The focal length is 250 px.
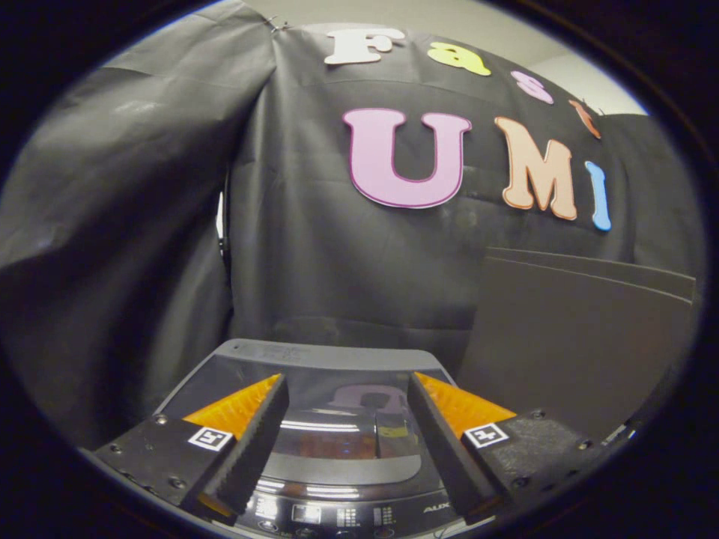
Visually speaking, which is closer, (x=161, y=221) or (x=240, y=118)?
(x=161, y=221)

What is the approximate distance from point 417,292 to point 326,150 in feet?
1.34

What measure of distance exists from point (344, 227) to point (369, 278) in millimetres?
131

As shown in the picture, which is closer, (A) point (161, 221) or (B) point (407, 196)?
(A) point (161, 221)

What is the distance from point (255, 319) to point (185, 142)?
0.45 meters

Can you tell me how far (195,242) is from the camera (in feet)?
1.36

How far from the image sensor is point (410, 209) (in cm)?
48.9

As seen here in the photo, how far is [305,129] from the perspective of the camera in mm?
473

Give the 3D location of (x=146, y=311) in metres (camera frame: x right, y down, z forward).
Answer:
(-0.374, 0.080, 0.302)

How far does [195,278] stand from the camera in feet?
1.40

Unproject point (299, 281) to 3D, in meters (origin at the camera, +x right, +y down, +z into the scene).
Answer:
(-0.125, 0.027, 0.505)

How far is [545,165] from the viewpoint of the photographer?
0.46 m

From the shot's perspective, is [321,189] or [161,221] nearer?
[161,221]

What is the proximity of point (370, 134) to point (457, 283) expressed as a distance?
1.403 feet

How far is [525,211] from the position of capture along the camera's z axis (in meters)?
0.48

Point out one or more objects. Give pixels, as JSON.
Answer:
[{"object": "washing machine", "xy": [318, 359]}, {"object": "washer", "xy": [348, 457]}]

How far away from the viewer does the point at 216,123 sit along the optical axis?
0.34 meters

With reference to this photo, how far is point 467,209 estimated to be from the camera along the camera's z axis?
487 mm
